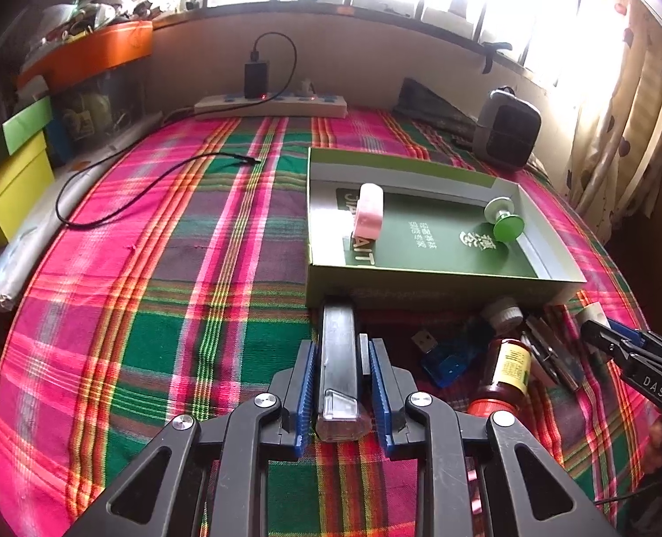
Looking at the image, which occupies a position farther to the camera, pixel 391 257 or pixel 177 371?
pixel 391 257

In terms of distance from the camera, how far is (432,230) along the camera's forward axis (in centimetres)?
22.2

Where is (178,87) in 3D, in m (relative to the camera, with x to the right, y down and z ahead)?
(-0.313, -0.372, 0.402)

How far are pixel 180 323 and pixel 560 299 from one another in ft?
0.965

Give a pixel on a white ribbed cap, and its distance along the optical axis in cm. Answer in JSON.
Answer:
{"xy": [504, 311], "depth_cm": 14.4}

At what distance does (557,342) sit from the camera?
0.149 metres

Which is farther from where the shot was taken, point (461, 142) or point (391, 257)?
point (461, 142)

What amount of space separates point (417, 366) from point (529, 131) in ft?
1.453

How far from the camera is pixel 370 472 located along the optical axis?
10.1 centimetres

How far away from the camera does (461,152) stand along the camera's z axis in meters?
0.398

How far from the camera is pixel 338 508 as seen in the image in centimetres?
8.8

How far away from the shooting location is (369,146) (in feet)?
1.078

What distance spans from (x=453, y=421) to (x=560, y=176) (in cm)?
73.3

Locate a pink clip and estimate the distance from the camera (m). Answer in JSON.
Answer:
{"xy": [368, 213], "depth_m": 0.187}

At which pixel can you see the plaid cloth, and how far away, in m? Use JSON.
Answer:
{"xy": [162, 286], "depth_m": 0.155}

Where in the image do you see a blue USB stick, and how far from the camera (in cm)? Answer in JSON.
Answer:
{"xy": [446, 357], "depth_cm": 13.2}

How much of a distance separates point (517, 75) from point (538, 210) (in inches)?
18.82

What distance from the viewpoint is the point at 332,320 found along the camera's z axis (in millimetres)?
122

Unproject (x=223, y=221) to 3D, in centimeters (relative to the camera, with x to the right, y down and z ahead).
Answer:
(-8.5, -3.8, 20.3)

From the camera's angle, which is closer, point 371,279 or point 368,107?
point 371,279

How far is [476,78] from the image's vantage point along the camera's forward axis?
0.425 m

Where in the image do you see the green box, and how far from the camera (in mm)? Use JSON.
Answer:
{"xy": [428, 286], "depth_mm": 147}
